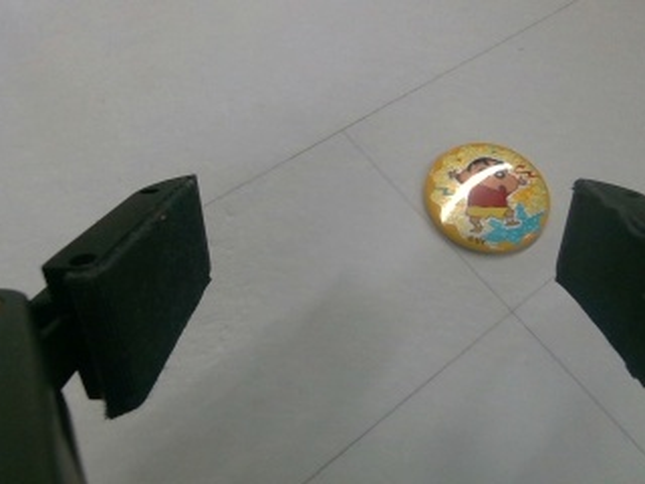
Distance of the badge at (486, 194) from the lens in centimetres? 14.9 centimetres
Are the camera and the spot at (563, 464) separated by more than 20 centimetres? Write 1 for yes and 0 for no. 0
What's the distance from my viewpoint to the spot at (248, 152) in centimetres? 16.9 centimetres
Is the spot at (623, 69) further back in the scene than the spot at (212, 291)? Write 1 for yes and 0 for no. 1
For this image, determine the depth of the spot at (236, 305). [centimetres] 14.0 centimetres
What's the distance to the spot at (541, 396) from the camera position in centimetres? 12.3 centimetres
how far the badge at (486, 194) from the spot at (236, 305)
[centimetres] 9.2 centimetres
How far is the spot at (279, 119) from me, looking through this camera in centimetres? 17.6 centimetres
